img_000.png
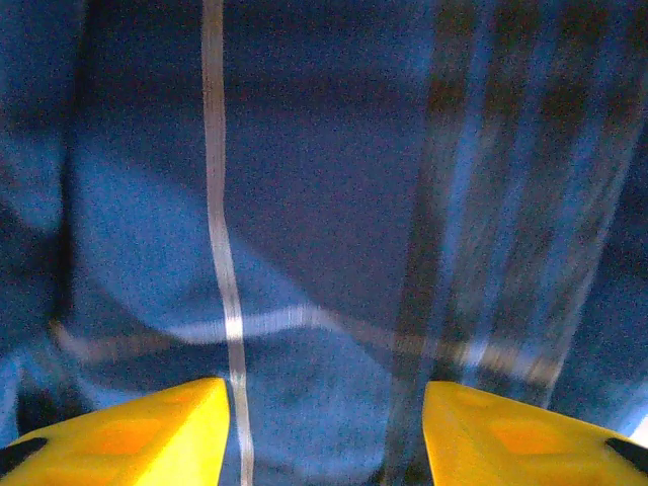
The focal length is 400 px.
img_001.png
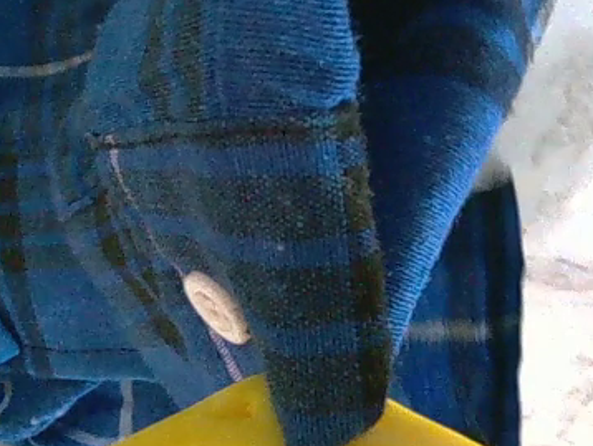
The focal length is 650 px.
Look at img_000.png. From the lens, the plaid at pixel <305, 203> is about 9 centimetres away.
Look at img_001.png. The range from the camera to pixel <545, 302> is 21 centimetres.
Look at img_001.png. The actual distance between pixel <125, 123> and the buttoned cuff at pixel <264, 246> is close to 3 centimetres.
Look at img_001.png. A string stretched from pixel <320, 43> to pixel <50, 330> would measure 13 centimetres.
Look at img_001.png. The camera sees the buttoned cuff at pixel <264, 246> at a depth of 7 centimetres.
